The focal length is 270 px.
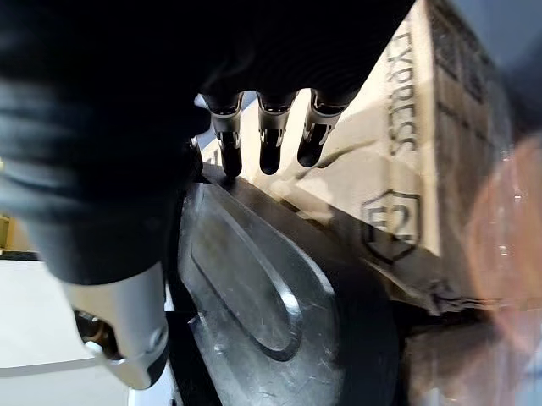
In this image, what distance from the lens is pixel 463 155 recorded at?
0.158m

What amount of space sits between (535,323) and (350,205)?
0.158 meters

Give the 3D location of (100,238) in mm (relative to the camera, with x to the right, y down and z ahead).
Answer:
(-41, 6, 71)

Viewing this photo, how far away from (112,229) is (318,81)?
0.077 m

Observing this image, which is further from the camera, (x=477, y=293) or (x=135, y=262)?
(x=477, y=293)

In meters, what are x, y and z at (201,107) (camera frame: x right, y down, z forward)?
(-0.015, -0.029, 0.071)

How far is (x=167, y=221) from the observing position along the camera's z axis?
82 millimetres

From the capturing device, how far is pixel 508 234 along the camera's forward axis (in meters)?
0.176

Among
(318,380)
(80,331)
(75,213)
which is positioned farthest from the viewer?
(318,380)

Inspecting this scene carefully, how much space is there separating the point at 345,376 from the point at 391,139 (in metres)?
0.131

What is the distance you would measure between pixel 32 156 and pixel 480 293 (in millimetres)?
217

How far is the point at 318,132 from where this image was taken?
134mm

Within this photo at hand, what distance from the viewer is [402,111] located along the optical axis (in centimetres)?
15.8

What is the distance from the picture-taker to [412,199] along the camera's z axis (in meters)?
0.149

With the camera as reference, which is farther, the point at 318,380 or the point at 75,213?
the point at 318,380

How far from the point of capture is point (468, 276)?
156mm

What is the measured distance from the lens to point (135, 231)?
0.075 metres

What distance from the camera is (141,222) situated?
7.4 centimetres

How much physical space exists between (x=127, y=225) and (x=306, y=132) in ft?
0.332

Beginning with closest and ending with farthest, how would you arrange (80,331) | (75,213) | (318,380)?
(75,213)
(80,331)
(318,380)

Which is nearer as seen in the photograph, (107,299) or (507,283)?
(107,299)

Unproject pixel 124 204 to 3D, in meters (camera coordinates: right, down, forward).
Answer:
(-0.034, -0.003, 0.068)

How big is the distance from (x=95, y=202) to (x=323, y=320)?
0.373 feet
